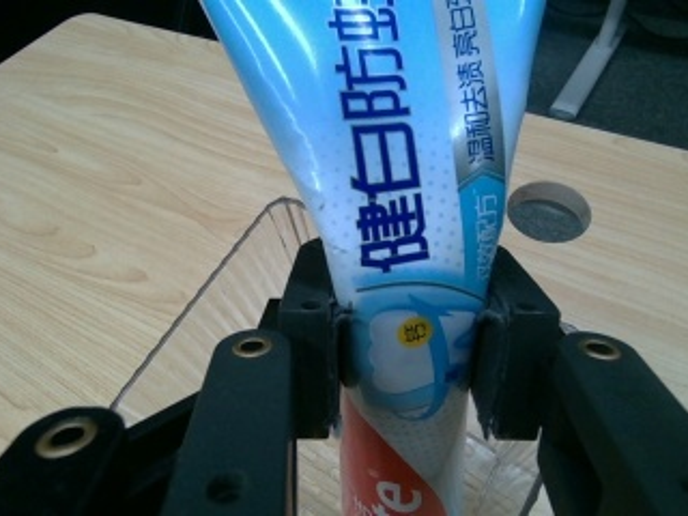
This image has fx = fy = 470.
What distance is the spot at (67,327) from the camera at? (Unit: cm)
28.5 centimeters.
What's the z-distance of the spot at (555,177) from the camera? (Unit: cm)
30.0 centimeters.
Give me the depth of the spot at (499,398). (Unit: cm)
8.0 centimeters.
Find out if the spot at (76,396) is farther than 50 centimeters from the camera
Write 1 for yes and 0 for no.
0
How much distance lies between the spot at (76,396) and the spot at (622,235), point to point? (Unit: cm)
32.2 centimeters.
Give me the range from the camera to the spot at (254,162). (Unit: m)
0.348 meters.
